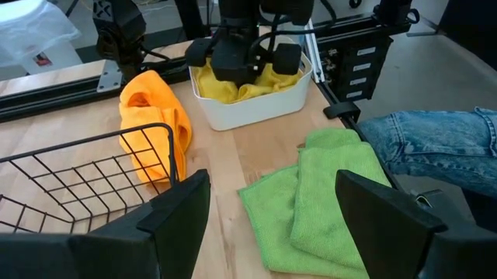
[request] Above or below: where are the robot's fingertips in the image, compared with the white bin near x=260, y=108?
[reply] below
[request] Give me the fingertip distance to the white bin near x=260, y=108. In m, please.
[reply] 0.318 m
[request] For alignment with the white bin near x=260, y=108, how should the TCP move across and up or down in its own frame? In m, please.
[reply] 0.005 m to the right, 0.036 m down
